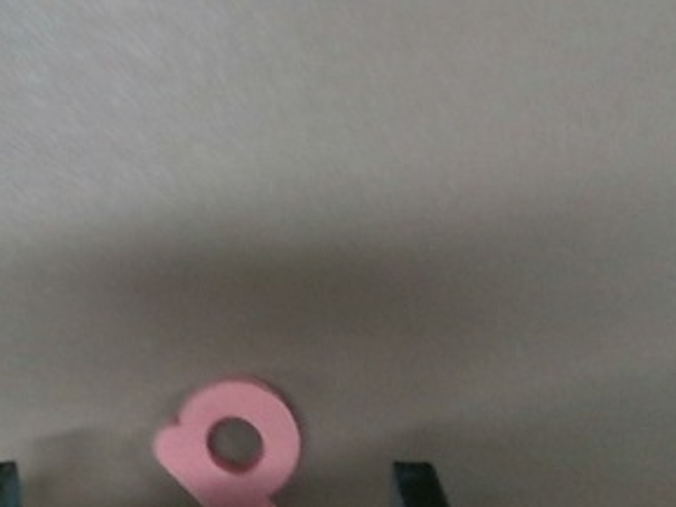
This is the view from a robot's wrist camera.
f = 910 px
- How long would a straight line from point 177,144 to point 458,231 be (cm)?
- 6.1 centimetres or so.
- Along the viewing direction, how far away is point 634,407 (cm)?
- 20.3 centimetres.
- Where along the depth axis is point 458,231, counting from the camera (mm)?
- Point 458,231 sits about 193 millimetres away.
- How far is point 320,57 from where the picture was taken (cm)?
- 18.5 centimetres from the camera.
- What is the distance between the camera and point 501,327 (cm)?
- Approximately 19.6 centimetres.
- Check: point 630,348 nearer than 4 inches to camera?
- no
